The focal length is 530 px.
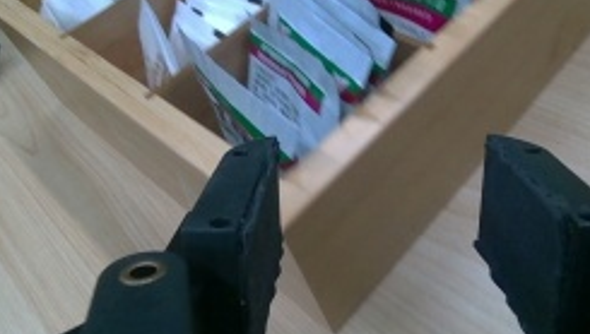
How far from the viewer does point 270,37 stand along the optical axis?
7.59 inches

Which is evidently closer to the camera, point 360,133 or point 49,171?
point 360,133

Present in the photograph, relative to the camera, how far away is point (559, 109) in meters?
0.231

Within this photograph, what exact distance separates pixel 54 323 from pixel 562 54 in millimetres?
256

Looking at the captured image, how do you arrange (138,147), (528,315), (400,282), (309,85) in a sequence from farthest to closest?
(138,147), (400,282), (309,85), (528,315)

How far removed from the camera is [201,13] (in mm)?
236

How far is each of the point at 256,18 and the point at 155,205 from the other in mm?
106

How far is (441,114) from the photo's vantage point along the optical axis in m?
0.175

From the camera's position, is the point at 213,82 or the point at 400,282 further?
the point at 400,282

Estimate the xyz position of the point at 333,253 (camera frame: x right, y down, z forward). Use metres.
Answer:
(0.012, 0.027, 0.165)

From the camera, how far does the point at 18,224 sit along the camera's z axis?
27.0 centimetres

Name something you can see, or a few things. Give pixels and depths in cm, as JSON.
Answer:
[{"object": "tea box", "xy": [396, 167], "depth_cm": 16.9}]

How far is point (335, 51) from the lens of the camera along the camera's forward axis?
16.3 centimetres

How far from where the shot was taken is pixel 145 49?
241 mm

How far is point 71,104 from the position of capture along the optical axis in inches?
11.58

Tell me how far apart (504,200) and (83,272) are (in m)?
0.205

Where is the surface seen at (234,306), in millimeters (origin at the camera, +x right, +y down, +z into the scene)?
(-8, 19, 75)

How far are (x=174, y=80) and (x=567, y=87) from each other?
0.588 ft
